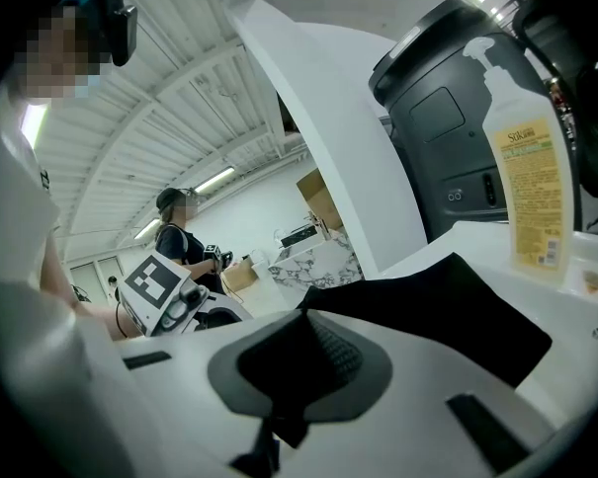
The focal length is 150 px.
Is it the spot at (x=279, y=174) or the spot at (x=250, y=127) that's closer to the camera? The spot at (x=250, y=127).
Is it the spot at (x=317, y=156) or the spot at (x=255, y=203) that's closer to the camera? The spot at (x=317, y=156).
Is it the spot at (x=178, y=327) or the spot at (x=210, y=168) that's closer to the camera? The spot at (x=178, y=327).
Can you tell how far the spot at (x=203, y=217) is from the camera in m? 4.02 m.
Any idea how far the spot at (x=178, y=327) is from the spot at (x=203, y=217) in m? 4.79 m.
